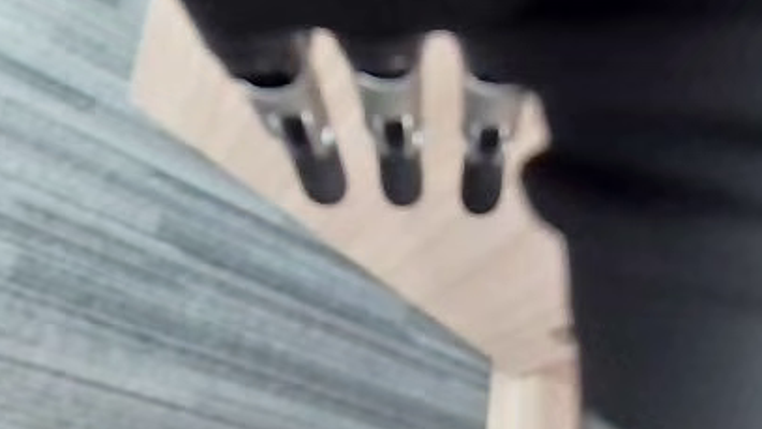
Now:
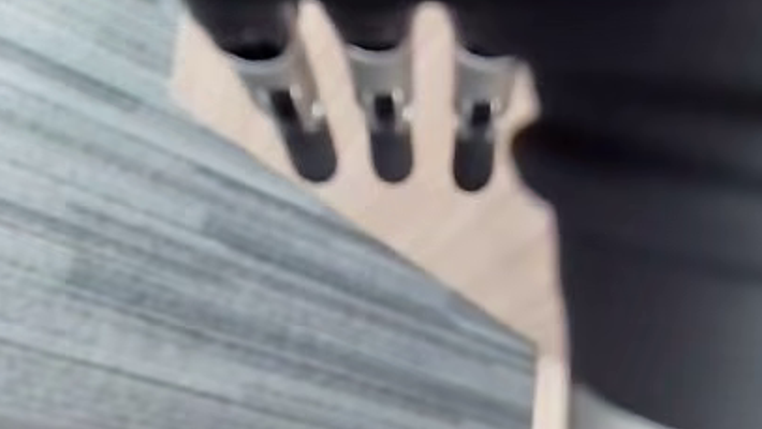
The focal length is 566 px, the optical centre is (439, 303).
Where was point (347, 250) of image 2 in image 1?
[305, 259]
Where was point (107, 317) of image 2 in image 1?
[52, 317]
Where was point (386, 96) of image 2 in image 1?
moved
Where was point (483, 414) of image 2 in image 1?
[438, 427]
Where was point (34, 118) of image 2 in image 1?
out of view
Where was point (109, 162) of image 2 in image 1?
[61, 159]
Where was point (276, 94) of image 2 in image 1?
moved
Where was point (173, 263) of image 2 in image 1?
[124, 265]
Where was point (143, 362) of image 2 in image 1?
[88, 365]
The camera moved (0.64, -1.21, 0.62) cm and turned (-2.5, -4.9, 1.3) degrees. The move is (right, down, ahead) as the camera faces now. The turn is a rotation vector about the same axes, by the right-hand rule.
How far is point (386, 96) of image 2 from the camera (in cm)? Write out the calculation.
Match in image 1: it moved, so can't triangulate
Estimated depth ~ 13.8 cm
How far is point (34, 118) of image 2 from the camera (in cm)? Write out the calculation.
Match in image 1: out of view, so can't triangulate
Estimated depth ~ 44.2 cm
